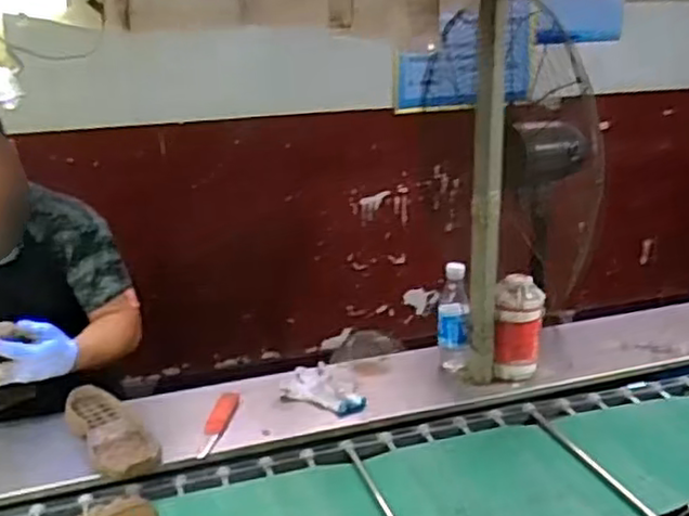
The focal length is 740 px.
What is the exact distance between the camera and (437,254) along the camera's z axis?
2.888 metres

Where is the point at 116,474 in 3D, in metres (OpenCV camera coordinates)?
(-0.339, 0.321, 1.096)

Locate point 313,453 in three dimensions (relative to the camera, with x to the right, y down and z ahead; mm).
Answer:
(-52, 328, 1236)

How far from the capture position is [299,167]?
2691 mm

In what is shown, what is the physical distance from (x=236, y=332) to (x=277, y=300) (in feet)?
0.632

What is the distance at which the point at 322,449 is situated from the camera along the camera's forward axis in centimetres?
125.2

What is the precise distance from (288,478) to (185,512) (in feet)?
0.532

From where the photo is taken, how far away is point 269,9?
46.11 inches

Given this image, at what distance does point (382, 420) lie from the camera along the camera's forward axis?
4.351 feet

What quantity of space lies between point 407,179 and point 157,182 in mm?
922

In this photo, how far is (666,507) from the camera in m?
1.100

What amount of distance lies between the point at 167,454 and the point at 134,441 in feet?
0.217

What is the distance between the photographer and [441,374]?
1457mm

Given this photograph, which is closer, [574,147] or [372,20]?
[372,20]

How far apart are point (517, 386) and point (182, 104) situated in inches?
57.99

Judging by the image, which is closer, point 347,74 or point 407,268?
point 347,74

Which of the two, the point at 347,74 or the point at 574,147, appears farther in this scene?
the point at 347,74

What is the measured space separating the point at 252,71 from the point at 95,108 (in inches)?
21.10

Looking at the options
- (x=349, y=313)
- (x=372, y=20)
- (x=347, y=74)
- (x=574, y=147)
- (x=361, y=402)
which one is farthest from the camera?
(x=349, y=313)

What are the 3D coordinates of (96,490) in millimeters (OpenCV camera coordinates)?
(-382, 359, 1138)

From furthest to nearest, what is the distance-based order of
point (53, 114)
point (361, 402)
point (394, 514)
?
point (53, 114) > point (361, 402) > point (394, 514)

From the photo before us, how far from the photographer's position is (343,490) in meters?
1.106

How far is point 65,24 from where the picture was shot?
3.406ft
